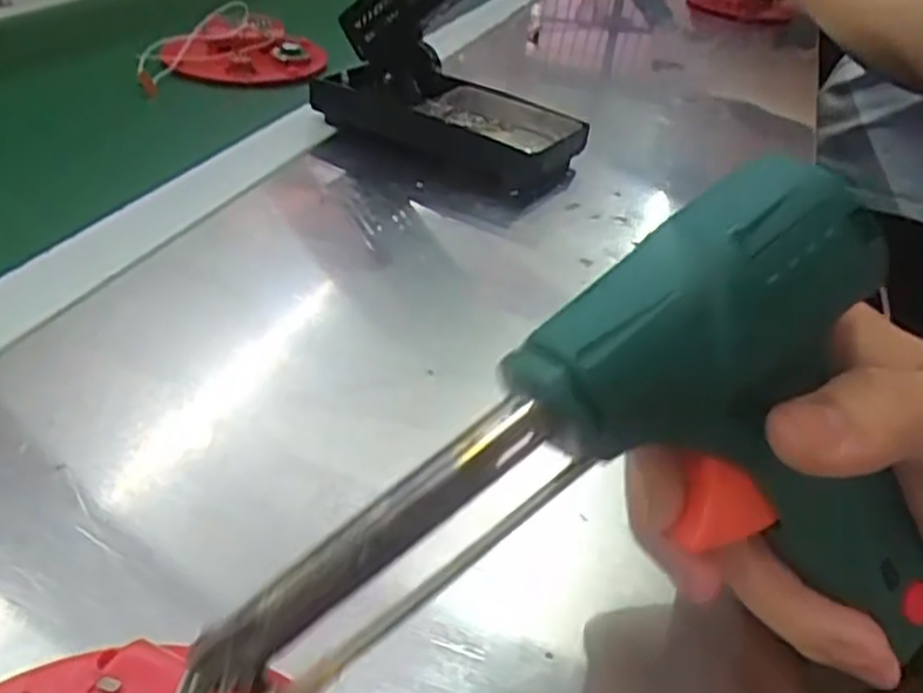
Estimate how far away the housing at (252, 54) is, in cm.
65.1
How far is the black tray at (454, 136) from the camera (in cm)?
53.5
